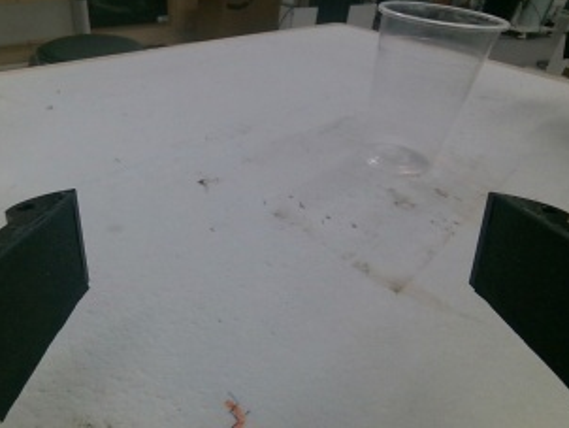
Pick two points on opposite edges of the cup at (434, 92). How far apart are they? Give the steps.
Actual size ≈ 10.6 cm
Endpoints: (427, 169), (444, 6)
Size in pixels = sqrt((444 - 427)^2 + (169 - 6)^2) = 164 px
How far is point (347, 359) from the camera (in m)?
0.148
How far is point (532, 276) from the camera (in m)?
0.081
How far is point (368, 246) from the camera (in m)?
0.203
